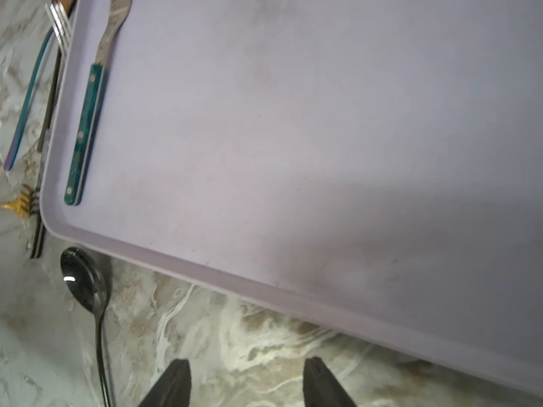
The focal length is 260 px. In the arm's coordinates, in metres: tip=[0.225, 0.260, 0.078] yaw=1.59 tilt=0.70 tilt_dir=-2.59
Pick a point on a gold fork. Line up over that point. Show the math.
Gold fork: at (24, 204)
Where the gripper would land: (290, 330)
Gap right in the picture ≈ -0.263 m
Gap up in the picture ≈ 0.089 m
Picture right, in the arm's axes = (cos(yaw), sin(yaw)) = (cos(1.59), sin(1.59)) = (-0.019, 1.000)
Picture up, in the arm's axes = (-sin(yaw), cos(yaw)) = (-1.000, -0.019)
Move = gap right × picture right + gap up × picture up = -0.263 × (-0.019, 1.000) + 0.089 × (-1.000, -0.019) = (-0.084, -0.265) m
Target = tip + move = (0.225, 0.260) + (-0.084, -0.265) = (0.141, -0.005) m
Distance to move = √((-0.084)² + (-0.265)²) = 0.278 m
Lined up before the move (within 0.02 m)? 0.278 ≥ 0.02, so no
